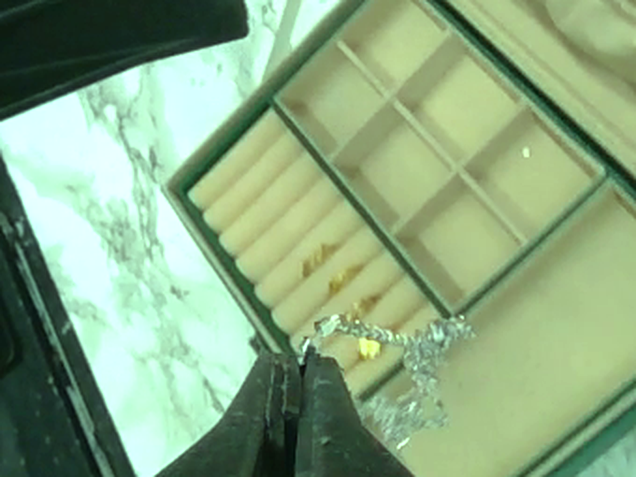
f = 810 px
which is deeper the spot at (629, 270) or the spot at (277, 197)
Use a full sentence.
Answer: When the spot at (629, 270) and the spot at (277, 197) are compared by camera distance, the farther is the spot at (277, 197).
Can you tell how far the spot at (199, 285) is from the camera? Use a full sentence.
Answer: The spot at (199, 285) sits 18.4 inches from the camera.
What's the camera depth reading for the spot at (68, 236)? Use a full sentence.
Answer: Measured from the camera, the spot at (68, 236) is 20.7 inches away.
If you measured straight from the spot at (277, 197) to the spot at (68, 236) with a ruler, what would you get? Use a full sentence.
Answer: The actual distance between the spot at (277, 197) and the spot at (68, 236) is close to 7.8 inches.
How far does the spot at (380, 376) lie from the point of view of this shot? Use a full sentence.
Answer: Relative to the camera, the spot at (380, 376) sits at a depth of 13.5 inches.
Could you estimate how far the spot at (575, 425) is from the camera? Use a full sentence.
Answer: From the lens, the spot at (575, 425) is about 11.8 inches away.
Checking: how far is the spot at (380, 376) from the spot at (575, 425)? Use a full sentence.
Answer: The spot at (380, 376) and the spot at (575, 425) are 3.2 inches apart.
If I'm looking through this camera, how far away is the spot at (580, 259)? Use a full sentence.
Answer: Along the camera's viewing axis, the spot at (580, 259) is 12.8 inches out.
